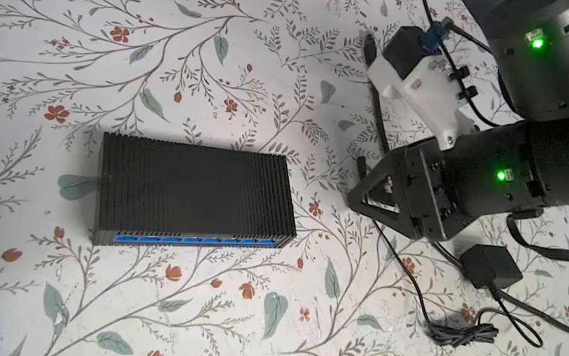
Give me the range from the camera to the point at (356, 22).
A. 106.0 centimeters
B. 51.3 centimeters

B

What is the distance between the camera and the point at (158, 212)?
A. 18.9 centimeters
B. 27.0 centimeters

B

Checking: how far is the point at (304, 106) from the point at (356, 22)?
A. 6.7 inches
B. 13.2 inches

A

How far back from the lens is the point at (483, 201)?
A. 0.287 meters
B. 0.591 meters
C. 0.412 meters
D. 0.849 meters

A

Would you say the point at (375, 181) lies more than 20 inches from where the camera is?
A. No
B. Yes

A

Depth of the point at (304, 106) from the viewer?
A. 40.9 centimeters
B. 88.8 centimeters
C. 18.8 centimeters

A

